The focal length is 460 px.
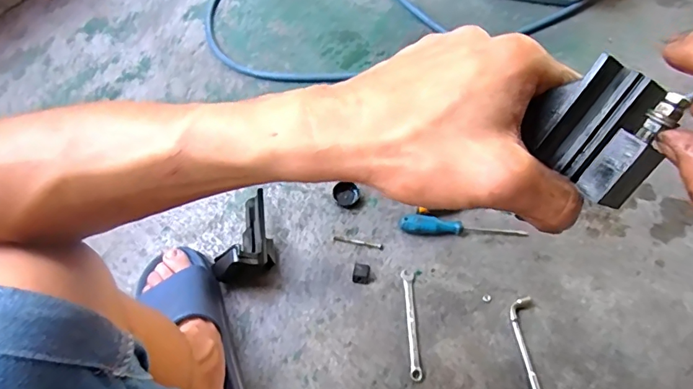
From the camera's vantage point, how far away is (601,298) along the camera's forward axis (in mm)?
673

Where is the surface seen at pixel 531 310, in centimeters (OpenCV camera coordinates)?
(26.8, 16.8, 67.0)

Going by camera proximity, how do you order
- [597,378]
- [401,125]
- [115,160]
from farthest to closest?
[597,378]
[115,160]
[401,125]

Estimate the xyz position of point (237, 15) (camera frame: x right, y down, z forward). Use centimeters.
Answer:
(-23.8, -39.2, 101.4)

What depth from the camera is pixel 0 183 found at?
0.212 metres

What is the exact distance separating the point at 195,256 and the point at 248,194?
13.6cm

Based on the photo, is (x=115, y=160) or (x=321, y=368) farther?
(x=321, y=368)

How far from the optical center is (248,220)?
747mm

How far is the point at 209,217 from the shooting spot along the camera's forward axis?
76.7 cm

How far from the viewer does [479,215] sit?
74.0cm

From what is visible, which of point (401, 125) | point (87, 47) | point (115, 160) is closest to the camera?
point (401, 125)

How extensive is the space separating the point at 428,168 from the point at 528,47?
68 millimetres

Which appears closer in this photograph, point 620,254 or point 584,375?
point 584,375

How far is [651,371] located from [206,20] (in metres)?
1.031

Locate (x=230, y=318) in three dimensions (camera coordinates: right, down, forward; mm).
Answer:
(-170, 182, 682)

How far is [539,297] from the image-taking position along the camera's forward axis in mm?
678

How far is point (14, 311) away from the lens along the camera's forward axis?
20.3 cm

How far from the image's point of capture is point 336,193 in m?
0.756

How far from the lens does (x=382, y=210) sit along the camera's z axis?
75.2 centimetres

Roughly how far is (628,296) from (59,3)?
1366 mm

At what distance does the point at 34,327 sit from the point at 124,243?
595mm

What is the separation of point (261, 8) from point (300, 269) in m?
0.622
